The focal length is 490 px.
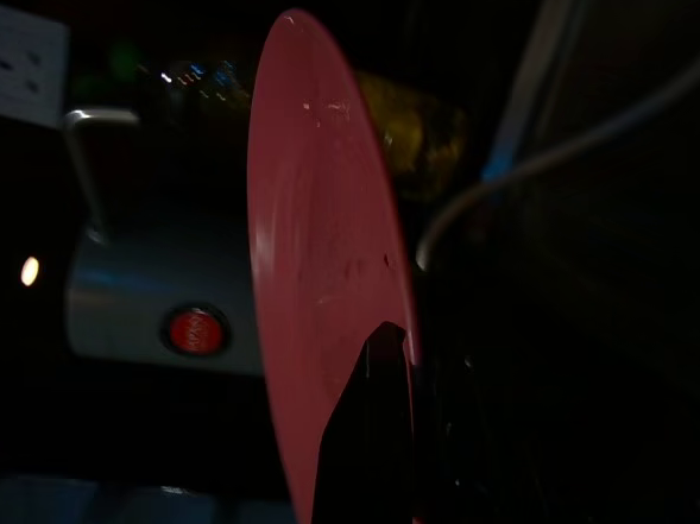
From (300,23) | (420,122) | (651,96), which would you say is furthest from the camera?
(420,122)

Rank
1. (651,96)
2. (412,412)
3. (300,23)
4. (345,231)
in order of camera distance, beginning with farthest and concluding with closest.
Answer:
(651,96) → (345,231) → (300,23) → (412,412)

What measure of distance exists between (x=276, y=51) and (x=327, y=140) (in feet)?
0.12

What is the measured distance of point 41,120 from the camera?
15.80 inches

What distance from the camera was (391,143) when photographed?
1.272 feet

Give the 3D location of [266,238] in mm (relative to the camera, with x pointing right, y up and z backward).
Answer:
(-41, 12, -242)

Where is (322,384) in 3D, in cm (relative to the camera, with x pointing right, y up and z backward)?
(-1.1, -4.9, -19.4)

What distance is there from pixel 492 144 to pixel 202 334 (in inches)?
9.79

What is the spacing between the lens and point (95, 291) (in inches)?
12.64

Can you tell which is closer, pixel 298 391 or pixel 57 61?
pixel 298 391

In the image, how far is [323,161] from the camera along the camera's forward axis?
6.62 inches

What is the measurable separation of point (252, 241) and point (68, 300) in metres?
0.15

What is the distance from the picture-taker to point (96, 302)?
0.32 metres

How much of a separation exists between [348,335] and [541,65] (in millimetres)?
270

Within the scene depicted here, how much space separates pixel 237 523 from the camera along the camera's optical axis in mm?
419

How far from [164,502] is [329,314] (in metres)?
0.34

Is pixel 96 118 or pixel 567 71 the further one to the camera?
pixel 567 71

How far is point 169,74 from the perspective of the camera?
35.1cm

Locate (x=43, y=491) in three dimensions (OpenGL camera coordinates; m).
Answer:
(-0.254, -0.190, -0.404)

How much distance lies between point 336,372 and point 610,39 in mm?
297

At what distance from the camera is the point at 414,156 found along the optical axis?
1.278ft

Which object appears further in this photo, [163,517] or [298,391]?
[163,517]

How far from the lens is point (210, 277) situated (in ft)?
1.08
